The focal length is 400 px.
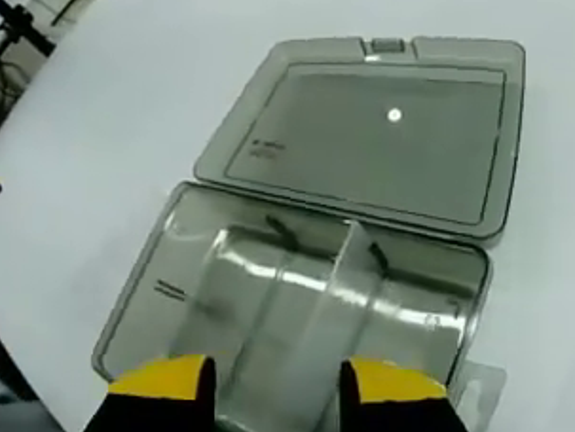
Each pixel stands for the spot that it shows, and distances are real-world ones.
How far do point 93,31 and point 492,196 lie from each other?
2.183 ft

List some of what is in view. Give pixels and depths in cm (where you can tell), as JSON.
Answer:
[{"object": "open plastic box", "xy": [135, 294], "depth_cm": 19.8}, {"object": "long clear divider", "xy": [323, 287]}]

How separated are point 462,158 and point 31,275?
1.226 ft

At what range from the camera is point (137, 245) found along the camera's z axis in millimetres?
276

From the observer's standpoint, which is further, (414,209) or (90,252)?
(90,252)

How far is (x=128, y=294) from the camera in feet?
0.646

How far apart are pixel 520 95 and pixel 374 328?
0.129m

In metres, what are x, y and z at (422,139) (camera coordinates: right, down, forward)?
(0.066, -0.037, 0.186)

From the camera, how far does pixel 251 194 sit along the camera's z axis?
7.62 inches

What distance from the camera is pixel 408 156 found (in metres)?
0.184

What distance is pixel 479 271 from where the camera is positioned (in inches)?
5.15

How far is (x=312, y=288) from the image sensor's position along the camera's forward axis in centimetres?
20.3

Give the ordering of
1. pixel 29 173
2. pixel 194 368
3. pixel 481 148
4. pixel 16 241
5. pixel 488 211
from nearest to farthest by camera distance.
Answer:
1. pixel 194 368
2. pixel 488 211
3. pixel 481 148
4. pixel 16 241
5. pixel 29 173

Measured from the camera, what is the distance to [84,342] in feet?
0.851

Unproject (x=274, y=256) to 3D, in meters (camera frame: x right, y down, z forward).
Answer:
(-0.007, 0.023, 0.221)

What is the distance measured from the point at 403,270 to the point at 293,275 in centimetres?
6.0

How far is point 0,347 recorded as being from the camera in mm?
658

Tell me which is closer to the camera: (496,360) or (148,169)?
(496,360)
